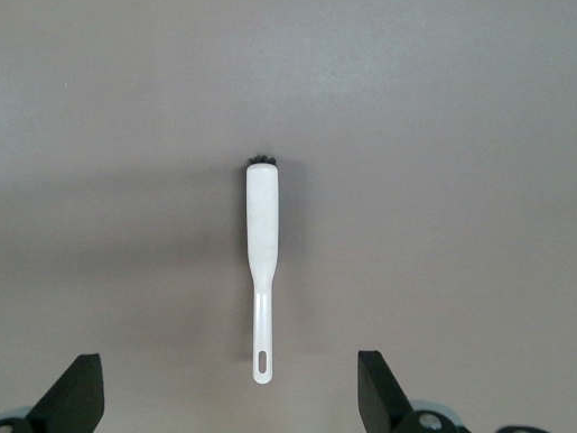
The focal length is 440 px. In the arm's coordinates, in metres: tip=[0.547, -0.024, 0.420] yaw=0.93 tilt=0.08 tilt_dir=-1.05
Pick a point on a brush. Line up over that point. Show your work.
Brush: at (261, 232)
Going straight down, the gripper lands at: (257, 191)
Offset right in the image: about 0.004 m
Offset up in the image: about -0.052 m
Image right, in the arm's axes = (cos(yaw), sin(yaw)) = (cos(0.93), sin(0.93)) = (0.598, 0.802)
Image up, in the arm's axes = (-sin(yaw), cos(yaw)) = (-0.802, 0.598)
Move = offset right * image right + offset up * image up = 0.004 * (0.598, 0.802) + (-0.052) * (-0.802, 0.598) = (0.044, -0.028) m
Target = tip + move = (0.547, -0.024) + (0.044, -0.028) = (0.591, -0.052) m
Distance to move = sqrt(0.044^2 + (-0.028)^2) = 0.052 m
Lined up before moving (within 0.02 m)? 0.052 >= 0.02, so no
